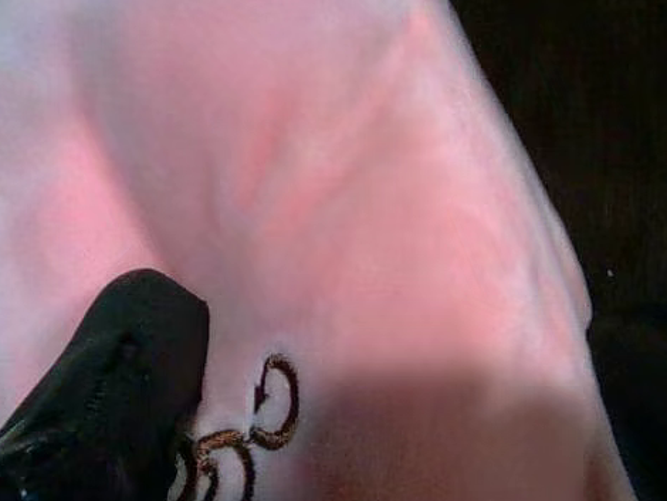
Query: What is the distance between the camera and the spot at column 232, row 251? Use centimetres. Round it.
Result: 10
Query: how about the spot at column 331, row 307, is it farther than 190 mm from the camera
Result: no
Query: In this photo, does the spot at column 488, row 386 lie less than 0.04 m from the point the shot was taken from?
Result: no
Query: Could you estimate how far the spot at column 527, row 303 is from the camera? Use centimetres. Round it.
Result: 8
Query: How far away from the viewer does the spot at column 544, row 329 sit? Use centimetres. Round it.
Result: 8
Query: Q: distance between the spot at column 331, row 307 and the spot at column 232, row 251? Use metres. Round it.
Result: 0.02
